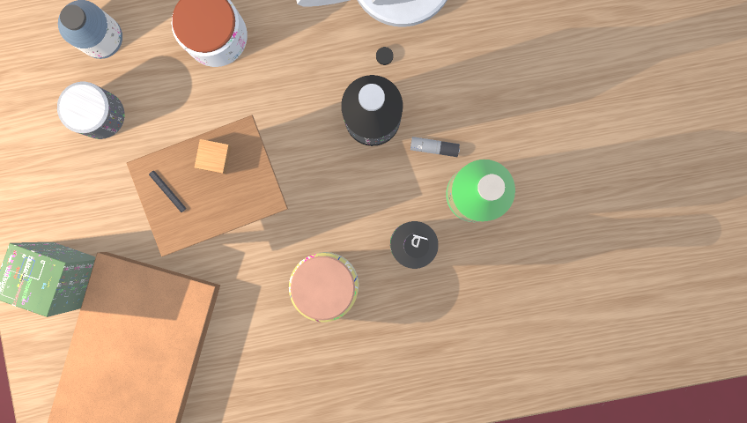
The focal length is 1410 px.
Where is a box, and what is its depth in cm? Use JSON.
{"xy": [45, 277], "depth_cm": 168.5}
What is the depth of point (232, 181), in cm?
176.4
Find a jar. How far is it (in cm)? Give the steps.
Location: (323, 286)
Edge pixels: (323, 252), (323, 322)
Size in pixels = 322 − 252 = 70 px
Real size ≈ 8.9 cm
Depth = focal length × real size / size in pixels = 1410 × 8.9 / 70 = 179.3 cm
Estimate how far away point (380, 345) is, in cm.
190.5
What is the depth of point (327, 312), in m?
1.79
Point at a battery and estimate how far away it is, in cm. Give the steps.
Location: (435, 146)
Edge pixels: (412, 143), (459, 150)
Size in pixels = √((459 − 412)² + (150 − 143)²) = 48 px
Real size ≈ 6.4 cm
Depth = focal length × real size / size in pixels = 1410 × 6.4 / 48 = 188.0 cm
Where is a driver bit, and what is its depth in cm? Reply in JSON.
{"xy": [167, 191], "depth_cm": 175.6}
